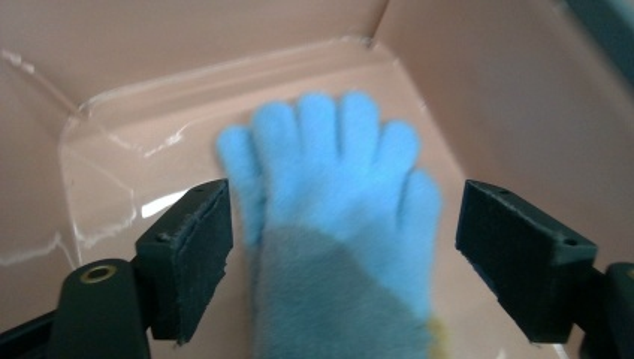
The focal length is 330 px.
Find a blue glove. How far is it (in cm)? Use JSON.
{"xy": [337, 202], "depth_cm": 12.8}
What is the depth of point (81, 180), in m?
0.141
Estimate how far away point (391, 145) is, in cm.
14.7
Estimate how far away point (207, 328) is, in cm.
13.0
